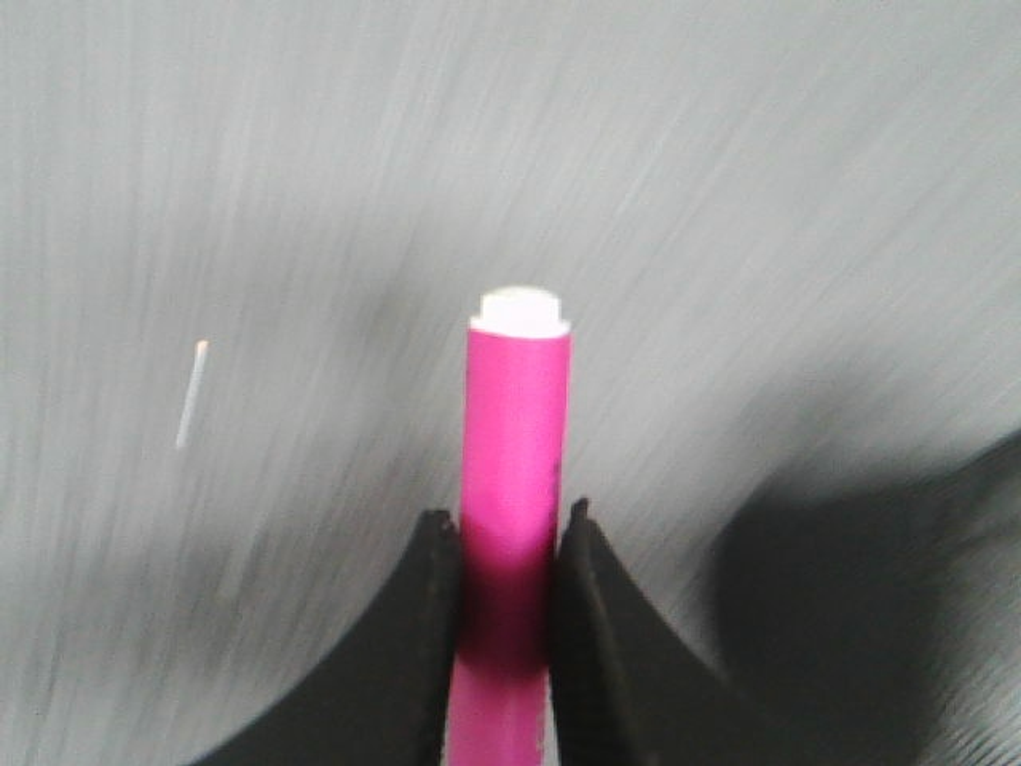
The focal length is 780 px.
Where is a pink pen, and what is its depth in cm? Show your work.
Pixel: (519, 335)
Edges: (460, 524), (555, 529)
Size in the image = sqrt((555 - 460)**2 + (529 - 524)**2) = 95 px
Physical size ~ 1.3 cm
Distance from the camera = focal length * physical size / size in the image = 780 * 1.3 / 95 = 10.7 cm
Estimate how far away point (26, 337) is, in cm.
18.3
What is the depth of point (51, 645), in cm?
16.9
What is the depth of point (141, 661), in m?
0.173
